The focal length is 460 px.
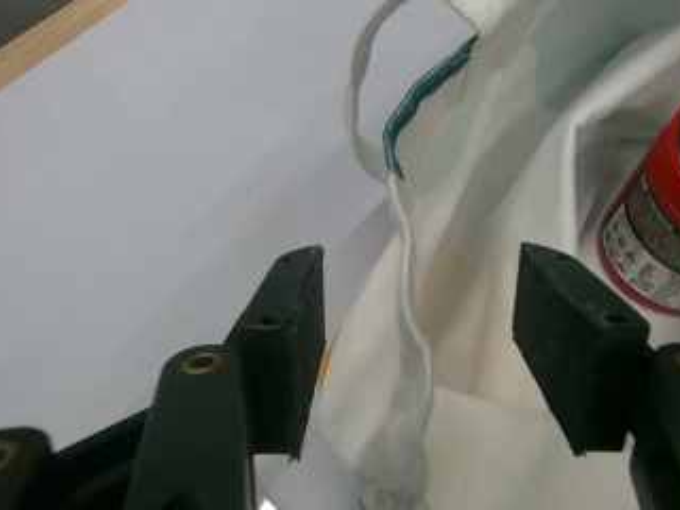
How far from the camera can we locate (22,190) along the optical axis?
0.930 ft

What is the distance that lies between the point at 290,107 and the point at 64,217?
5.59 inches

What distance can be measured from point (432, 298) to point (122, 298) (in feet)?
0.509

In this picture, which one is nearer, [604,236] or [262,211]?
[604,236]

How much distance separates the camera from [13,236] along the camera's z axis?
26.9cm

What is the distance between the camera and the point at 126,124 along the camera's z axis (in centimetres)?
29.5

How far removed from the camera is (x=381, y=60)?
287 mm

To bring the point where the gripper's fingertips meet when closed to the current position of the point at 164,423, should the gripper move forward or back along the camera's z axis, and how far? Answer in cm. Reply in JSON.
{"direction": "back", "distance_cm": 5.5}

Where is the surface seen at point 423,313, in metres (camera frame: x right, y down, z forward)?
(0.037, 0.026, 0.199)

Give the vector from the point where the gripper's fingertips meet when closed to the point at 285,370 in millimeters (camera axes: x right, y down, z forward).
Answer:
(-27, 11, -39)

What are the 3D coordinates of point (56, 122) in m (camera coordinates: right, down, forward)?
(-0.180, -0.085, 0.306)

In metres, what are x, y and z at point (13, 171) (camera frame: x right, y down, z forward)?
(-0.196, -0.051, 0.292)

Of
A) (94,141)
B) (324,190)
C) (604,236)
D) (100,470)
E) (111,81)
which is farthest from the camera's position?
(111,81)

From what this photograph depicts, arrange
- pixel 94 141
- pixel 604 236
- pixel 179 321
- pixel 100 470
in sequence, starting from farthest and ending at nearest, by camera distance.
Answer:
pixel 94 141 → pixel 179 321 → pixel 604 236 → pixel 100 470

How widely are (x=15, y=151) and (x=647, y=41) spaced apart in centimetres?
34.5

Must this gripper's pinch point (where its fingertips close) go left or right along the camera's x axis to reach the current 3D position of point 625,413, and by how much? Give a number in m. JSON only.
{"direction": "right", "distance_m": 0.028}

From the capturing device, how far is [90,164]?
0.933ft

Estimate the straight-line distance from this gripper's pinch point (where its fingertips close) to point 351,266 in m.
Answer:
0.116

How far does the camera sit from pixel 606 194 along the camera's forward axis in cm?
21.9

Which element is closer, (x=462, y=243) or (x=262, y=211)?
(x=462, y=243)

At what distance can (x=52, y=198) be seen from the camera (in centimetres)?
27.7

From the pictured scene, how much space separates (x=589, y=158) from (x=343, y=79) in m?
0.151

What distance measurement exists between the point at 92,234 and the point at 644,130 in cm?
29.6

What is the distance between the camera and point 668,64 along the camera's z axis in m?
0.167

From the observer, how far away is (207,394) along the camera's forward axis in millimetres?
63

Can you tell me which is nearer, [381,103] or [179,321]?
[179,321]

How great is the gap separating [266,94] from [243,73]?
2.7cm
